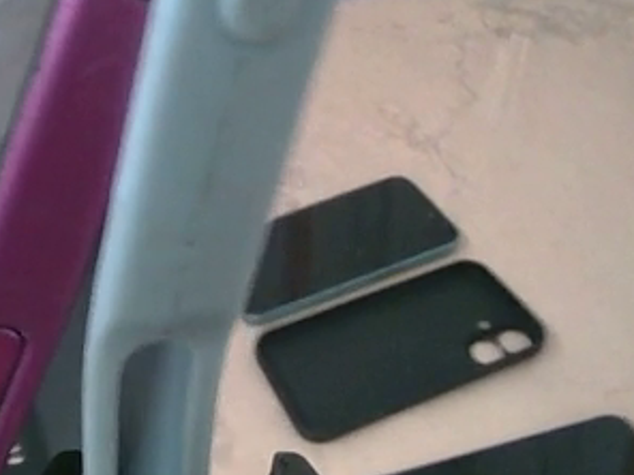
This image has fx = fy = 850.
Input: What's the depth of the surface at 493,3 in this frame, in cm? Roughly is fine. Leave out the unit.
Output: 75
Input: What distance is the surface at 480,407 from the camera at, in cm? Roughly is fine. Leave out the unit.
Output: 46
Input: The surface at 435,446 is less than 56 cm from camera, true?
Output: Yes.
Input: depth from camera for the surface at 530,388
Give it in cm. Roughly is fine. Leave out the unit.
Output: 47
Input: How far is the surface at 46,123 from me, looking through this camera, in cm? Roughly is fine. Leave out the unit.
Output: 7
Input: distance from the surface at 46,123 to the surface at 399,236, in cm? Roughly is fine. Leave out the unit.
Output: 47
